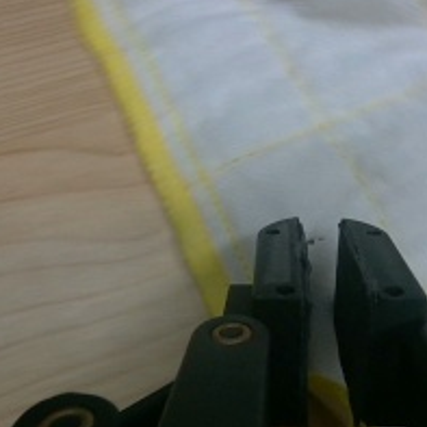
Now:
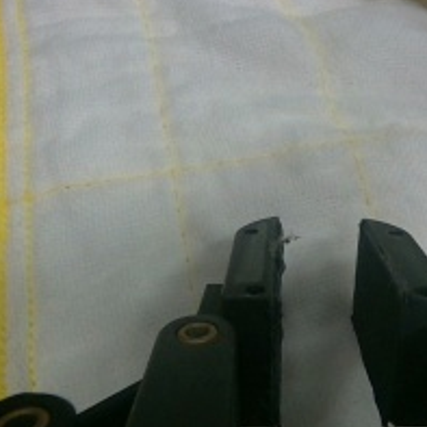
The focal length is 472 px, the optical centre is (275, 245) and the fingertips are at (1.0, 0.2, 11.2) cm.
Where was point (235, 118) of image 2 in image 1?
[363, 66]
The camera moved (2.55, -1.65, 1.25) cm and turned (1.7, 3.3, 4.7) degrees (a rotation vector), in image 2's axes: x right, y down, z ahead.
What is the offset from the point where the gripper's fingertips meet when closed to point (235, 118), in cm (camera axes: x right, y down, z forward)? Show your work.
Same point in image 1: (363, 66)
Lens distortion: small
Corrected for the turn = (363, 66) rotated by (-1.7, -3.3, -4.7) degrees = (320, 78)
Shift in x = 320 - 235 = 85 px
Pixels from centre = 320 - 275 = 45 px
Depth = (focal length × move right - pixels from centre × move ahead) / shift = (472 × 2.55 - 45 × 1.25) / 85 = (1203.6 - 56.25) / 85 = 1147.35 / 85 = 13.5 cm
Right of the camera = (x - centre x) × depth / focal length = (235 - 275) × 13.5 / 472 = -1.1 cm
Down from the camera = (y - centre y) × depth / focal length = (118 - 245) × 13.5 / 472 = -3.6 cm
Offset = (right, down, depth) - fingertips = (-1.1, -3.6, 13.5) - (1.0, 0.2, 11.2) = (-2.1, -3.8, 2.3) cm
Is that point where the fingertips would close? no
